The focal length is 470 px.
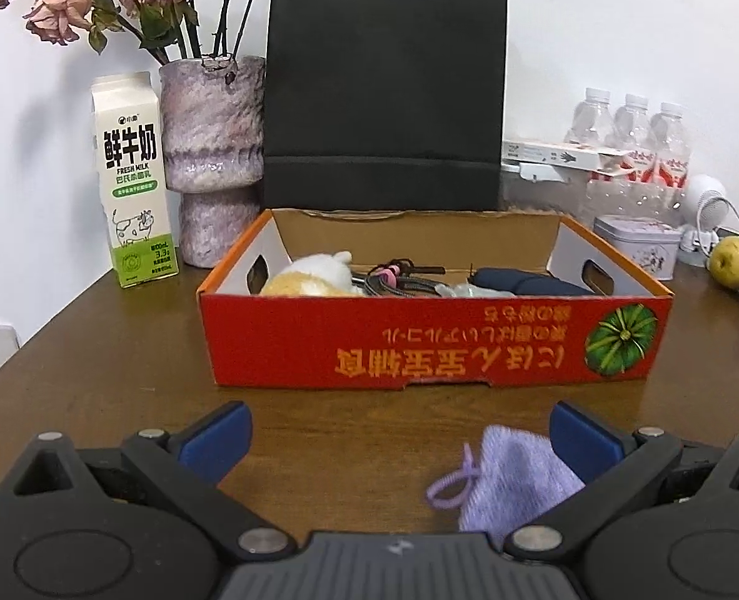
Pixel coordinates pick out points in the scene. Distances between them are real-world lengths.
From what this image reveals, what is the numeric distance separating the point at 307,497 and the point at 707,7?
31.63 inches

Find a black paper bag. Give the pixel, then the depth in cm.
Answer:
(386, 92), 45.0 cm

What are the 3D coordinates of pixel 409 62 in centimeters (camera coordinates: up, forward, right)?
(24.4, 43.6, 3.9)

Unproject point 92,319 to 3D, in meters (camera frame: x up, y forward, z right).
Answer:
(-0.021, 0.406, -0.276)

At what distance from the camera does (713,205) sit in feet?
1.713

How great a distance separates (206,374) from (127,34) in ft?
1.668

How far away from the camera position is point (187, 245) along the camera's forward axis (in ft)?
1.713

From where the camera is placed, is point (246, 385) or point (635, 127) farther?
point (635, 127)

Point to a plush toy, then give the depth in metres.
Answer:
(314, 274), 0.354 metres

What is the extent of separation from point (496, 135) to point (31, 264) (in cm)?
74.9

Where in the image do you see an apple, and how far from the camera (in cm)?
(733, 261), 44.7 cm

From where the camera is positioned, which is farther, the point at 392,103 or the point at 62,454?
the point at 392,103

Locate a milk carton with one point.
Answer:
(132, 186)

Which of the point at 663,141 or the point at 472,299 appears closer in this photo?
the point at 472,299

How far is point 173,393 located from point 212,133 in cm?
28.1

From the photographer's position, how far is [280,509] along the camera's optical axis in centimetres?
21.9

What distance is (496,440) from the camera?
7.02 inches

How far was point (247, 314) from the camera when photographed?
28.5cm

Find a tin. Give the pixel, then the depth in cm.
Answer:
(642, 242), 48.1 cm

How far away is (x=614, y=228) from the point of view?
48.9cm

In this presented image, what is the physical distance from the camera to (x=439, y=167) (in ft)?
1.561

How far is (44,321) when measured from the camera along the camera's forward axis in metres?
0.692

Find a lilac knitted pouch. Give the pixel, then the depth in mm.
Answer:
(514, 477), 167 mm
